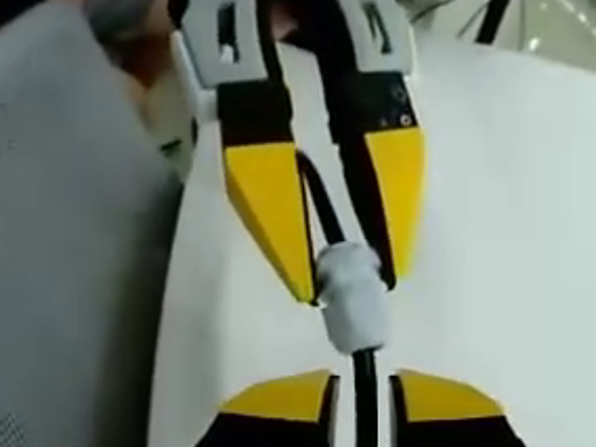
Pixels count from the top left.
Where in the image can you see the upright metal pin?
not in view
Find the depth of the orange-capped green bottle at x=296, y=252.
not in this picture
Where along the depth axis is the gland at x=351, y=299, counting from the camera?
126 mm
